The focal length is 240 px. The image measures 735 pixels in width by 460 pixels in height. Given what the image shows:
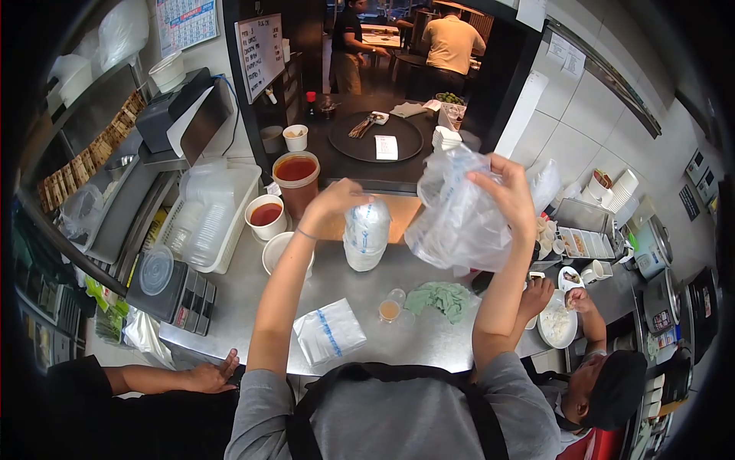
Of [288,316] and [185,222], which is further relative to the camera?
[185,222]

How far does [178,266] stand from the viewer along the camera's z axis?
426mm

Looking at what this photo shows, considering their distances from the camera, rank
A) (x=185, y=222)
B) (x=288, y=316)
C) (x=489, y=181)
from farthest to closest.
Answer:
(x=185, y=222) → (x=288, y=316) → (x=489, y=181)

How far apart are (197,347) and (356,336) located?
48.6cm

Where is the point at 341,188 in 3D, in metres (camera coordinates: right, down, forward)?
(-0.058, -0.079, 0.393)

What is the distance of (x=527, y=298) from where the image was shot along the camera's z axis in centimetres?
49.6

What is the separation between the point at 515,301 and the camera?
31.2 cm

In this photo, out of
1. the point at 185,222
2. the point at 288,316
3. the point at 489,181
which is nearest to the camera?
the point at 489,181

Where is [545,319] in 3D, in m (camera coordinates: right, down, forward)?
(0.578, 0.289, 0.603)

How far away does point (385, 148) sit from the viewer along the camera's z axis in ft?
2.798

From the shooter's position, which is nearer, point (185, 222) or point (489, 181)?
point (489, 181)

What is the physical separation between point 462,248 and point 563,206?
2.721 ft

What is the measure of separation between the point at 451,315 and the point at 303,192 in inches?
21.21

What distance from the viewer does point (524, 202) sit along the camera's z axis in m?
0.258

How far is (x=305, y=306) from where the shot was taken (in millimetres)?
620

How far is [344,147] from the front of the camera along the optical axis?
35.48 inches

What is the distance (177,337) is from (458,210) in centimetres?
82.4

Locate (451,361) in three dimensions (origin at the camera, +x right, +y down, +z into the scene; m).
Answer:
(0.206, 0.342, 0.548)

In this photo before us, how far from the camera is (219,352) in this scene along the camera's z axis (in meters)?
0.488

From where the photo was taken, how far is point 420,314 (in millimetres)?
607

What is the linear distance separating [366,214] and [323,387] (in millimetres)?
303

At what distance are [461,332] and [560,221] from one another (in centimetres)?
71.5
